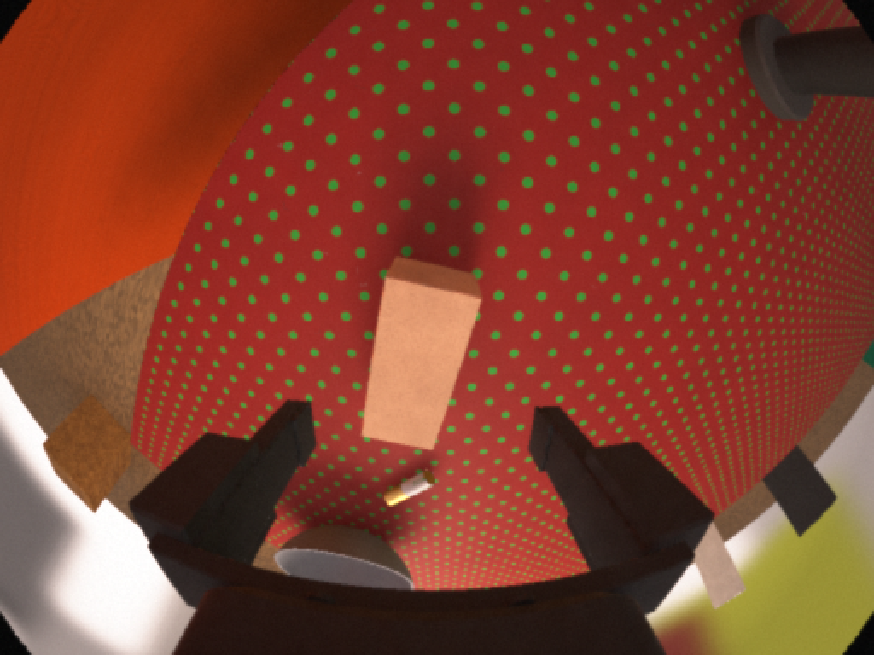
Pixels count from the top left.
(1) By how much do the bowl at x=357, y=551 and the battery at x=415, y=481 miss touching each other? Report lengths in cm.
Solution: 6 cm.
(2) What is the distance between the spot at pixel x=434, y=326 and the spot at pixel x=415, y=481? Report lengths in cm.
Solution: 16 cm.
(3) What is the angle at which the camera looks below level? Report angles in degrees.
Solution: 64°.
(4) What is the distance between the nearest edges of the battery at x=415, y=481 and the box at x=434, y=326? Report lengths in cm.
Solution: 6 cm.
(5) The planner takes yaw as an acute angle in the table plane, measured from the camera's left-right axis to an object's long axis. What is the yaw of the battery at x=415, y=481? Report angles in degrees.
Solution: 42°.
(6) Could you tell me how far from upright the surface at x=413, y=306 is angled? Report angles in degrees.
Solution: 90°.
